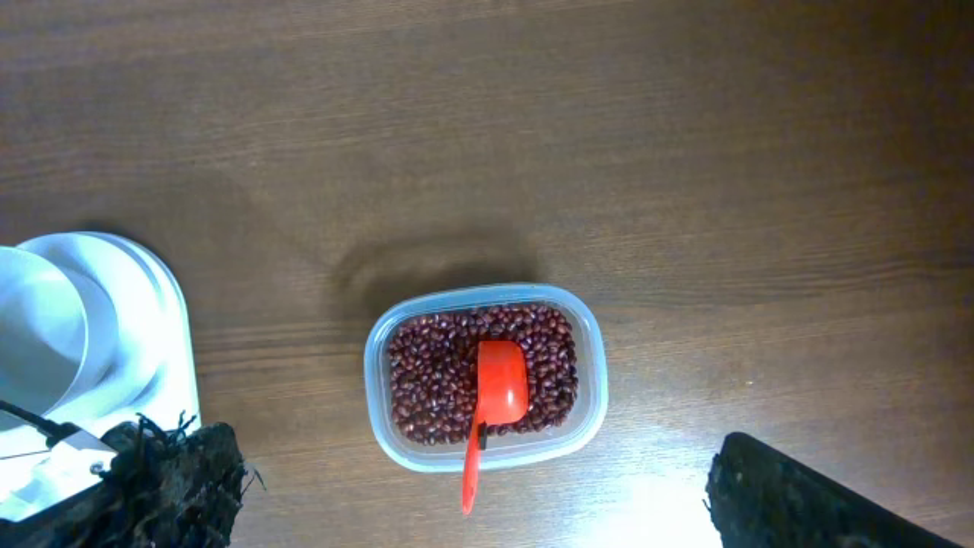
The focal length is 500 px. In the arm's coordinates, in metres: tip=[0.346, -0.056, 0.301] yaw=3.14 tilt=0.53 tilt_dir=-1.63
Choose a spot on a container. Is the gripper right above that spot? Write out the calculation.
Container: at (515, 449)
Spot straight below the gripper: (473, 359)
Error right in the image: about 0.029 m
Error up in the image: about -0.060 m
Image right, in the arm's axes = (cos(yaw), sin(yaw)) = (cos(3.14), sin(3.14)) = (-1.000, 0.002)
Image up, in the arm's axes = (-sin(yaw), cos(yaw)) = (-0.002, -1.000)
Move = error right * image right + error up * image up = 0.029 * (-1.000, 0.002) + (-0.060) * (-0.002, -1.000) = (-0.029, 0.060) m
Target = tip + move = (0.346, -0.056) + (-0.029, 0.060) = (0.317, 0.004) m
Distance to move = sqrt((-0.029)^2 + 0.060^2) = 0.067 m
Lined up (within 0.02 m)? 0.067 >= 0.02, so no
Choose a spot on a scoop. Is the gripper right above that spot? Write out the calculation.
Scoop: at (502, 370)
Spot straight below the gripper: (473, 359)
Error right in the image: about 0.020 m
Error up in the image: about -0.006 m
Image right, in the arm's axes = (cos(yaw), sin(yaw)) = (cos(3.14), sin(3.14)) = (-1.000, 0.002)
Image up, in the arm's axes = (-sin(yaw), cos(yaw)) = (-0.002, -1.000)
Move = error right * image right + error up * image up = 0.020 * (-1.000, 0.002) + (-0.006) * (-0.002, -1.000) = (-0.020, 0.006) m
Target = tip + move = (0.346, -0.056) + (-0.020, 0.006) = (0.326, -0.050) m
Distance to move = sqrt((-0.020)^2 + 0.006^2) = 0.021 m
Lined up (within 0.02 m)? 0.021 >= 0.02, so no
